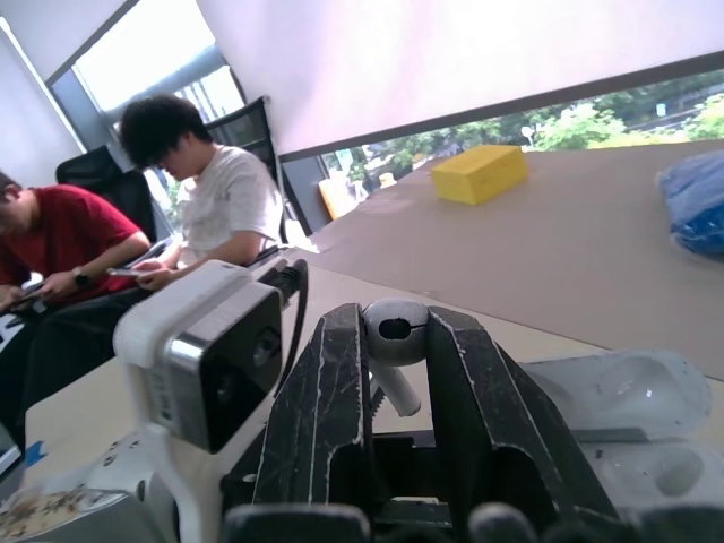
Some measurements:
What's the depth of the point at (347, 123) in this frame? In mm, please.
=> I'd estimate 1148 mm.
Work out how far the point at (157, 273) is from the camera's viewpoint. In mm, please.
=> Depth: 1163 mm.
Distance of the point at (42, 465) from the lens? In mm, please.
=> 469 mm from the camera.
